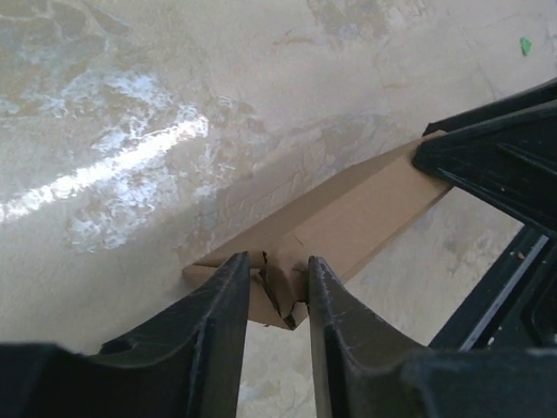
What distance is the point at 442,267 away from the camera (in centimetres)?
31.7

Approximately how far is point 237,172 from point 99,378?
201 mm

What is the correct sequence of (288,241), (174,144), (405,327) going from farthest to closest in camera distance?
1. (405,327)
2. (174,144)
3. (288,241)

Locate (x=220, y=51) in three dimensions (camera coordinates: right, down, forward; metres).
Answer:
(-0.034, -0.093, 0.245)

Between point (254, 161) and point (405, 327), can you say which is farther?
point (405, 327)

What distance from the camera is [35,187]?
19.0 cm

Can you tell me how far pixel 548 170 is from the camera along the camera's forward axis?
0.538 ft

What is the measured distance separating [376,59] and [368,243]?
197 mm

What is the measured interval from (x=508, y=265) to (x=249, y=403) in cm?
26.7

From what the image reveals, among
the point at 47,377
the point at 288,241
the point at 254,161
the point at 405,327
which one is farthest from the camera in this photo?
the point at 405,327

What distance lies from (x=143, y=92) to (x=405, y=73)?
208 millimetres

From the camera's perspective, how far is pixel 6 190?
185mm

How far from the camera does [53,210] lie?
7.57 inches

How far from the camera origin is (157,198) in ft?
0.71

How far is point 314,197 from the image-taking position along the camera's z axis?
21.2cm

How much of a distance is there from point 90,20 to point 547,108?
0.708 ft

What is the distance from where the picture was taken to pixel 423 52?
0.34 meters

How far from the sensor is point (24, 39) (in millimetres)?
195

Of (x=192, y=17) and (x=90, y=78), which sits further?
(x=192, y=17)

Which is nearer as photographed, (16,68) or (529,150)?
(529,150)

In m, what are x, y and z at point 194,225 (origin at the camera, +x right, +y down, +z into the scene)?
(-0.044, 0.008, 0.224)

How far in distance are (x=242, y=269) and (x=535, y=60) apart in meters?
0.47

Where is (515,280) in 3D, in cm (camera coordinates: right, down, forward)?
(21.8, 6.6, 37.1)
